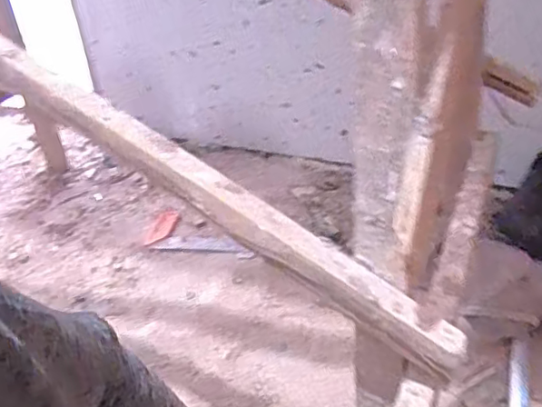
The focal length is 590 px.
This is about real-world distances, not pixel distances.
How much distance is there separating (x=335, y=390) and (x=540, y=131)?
0.690 meters

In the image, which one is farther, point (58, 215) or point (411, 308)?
point (58, 215)

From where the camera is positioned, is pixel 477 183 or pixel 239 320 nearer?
pixel 477 183

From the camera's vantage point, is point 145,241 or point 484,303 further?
point 145,241

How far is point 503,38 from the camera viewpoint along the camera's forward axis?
3.759ft

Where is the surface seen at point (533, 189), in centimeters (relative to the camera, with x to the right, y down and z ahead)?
(51.5, -2.8, 116.6)

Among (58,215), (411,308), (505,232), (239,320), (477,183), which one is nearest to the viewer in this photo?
(411,308)

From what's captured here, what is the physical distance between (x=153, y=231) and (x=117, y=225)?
0.097 meters

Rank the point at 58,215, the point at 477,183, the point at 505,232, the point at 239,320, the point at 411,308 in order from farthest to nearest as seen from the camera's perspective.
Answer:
the point at 58,215, the point at 505,232, the point at 239,320, the point at 477,183, the point at 411,308

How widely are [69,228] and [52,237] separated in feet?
0.144

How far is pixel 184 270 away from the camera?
3.926ft

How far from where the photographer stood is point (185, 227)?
4.298ft

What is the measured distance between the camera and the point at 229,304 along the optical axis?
3.622 feet

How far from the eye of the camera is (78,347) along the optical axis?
287mm

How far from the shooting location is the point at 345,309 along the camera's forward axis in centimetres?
58.5

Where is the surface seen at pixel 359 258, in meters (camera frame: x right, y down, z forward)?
(0.090, 0.056, 0.607)

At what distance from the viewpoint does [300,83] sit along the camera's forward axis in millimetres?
1380

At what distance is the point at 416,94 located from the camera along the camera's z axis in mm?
528

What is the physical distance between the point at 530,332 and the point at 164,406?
0.766 metres

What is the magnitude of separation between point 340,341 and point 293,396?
13.5 centimetres

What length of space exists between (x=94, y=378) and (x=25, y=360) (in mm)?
94

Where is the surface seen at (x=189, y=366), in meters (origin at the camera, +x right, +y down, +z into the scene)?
(-0.135, 0.269, 0.975)

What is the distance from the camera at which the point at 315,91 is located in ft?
4.497
